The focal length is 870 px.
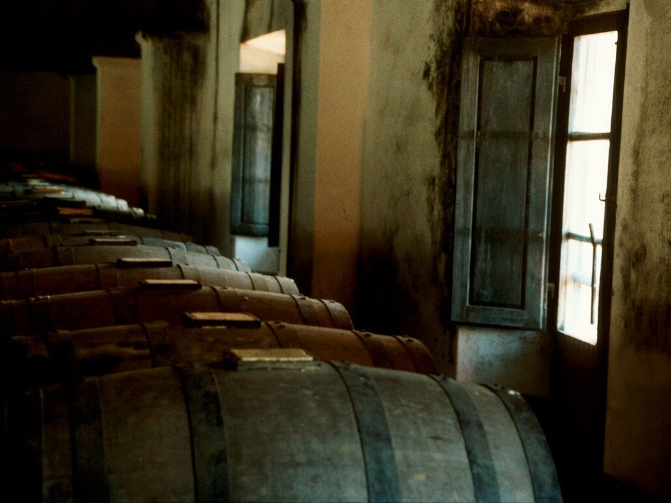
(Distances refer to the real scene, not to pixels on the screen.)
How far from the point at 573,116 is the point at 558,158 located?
28 cm

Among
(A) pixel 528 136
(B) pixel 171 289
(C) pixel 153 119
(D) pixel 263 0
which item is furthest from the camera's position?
(C) pixel 153 119

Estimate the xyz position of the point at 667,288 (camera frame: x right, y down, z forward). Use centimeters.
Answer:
(158, 17, 413)

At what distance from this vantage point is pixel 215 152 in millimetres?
11097

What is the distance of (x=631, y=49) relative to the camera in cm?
465

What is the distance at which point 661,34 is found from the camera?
4301 mm

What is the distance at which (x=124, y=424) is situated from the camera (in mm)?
2069

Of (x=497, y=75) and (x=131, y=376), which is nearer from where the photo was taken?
(x=131, y=376)

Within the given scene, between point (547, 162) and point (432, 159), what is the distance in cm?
98

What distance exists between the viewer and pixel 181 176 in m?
12.6

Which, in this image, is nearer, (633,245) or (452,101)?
(633,245)

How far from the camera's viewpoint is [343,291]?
7086 mm

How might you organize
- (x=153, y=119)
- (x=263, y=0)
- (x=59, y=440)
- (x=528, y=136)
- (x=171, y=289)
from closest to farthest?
(x=59, y=440)
(x=171, y=289)
(x=528, y=136)
(x=263, y=0)
(x=153, y=119)

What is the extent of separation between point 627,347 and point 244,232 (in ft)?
18.3

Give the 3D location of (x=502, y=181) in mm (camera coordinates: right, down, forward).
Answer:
(1099, -460, 5716)

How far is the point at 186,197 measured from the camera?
40.4 ft

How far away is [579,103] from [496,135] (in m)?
0.56

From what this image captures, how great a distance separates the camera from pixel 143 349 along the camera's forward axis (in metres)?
3.04

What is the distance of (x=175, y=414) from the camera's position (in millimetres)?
2093

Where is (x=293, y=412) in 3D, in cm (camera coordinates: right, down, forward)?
(-10, 40, 215)

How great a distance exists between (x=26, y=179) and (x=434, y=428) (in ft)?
36.0

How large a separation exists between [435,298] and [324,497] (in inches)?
169
